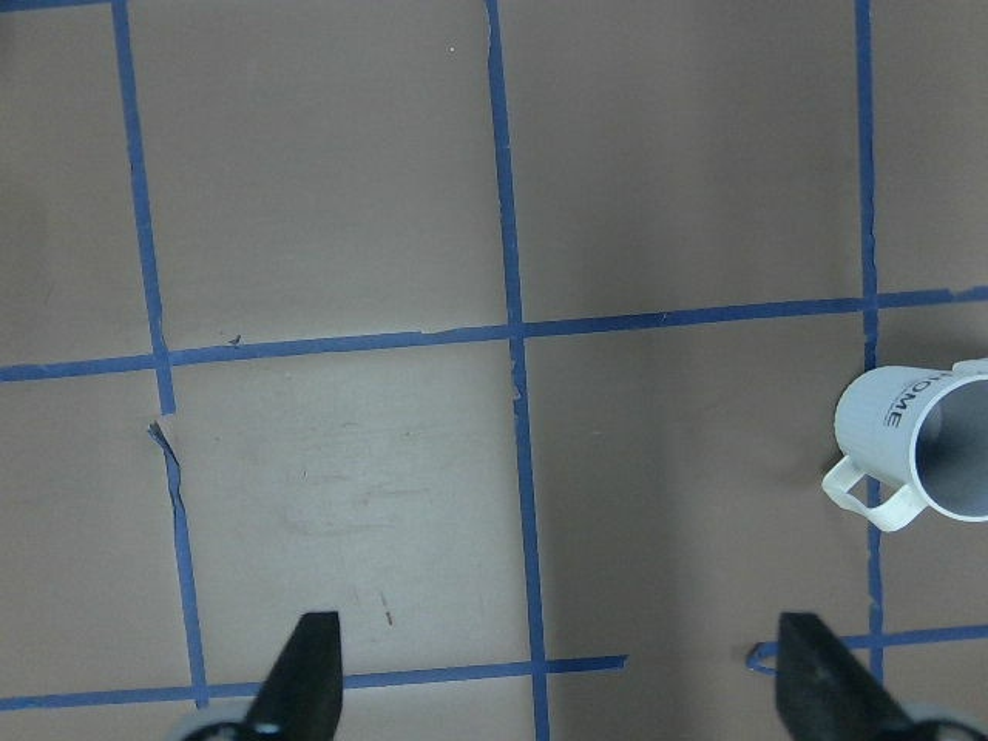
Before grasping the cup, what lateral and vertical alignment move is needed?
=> 21.5 centimetres right, 0.2 centimetres up
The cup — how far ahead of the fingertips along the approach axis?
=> 24.0 centimetres
